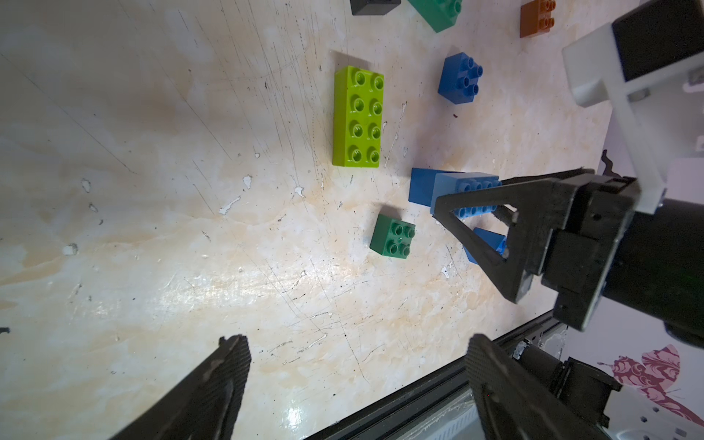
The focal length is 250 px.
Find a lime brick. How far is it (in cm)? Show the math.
Location: (357, 118)
Endpoints: (333, 116), (382, 117)
Span in pixels = √((382 - 333)² + (117 - 116)²) = 49 px
True span ≈ 3.6 cm
Depth = focal length · true span / span in pixels = 250 · 3.6 / 49 = 18.4 cm
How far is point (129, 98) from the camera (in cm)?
12.3
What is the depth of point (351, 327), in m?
0.234
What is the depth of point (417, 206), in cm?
25.4
